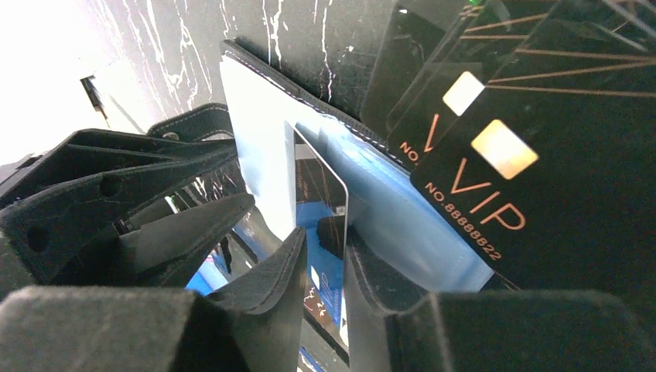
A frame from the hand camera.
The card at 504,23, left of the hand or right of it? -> right
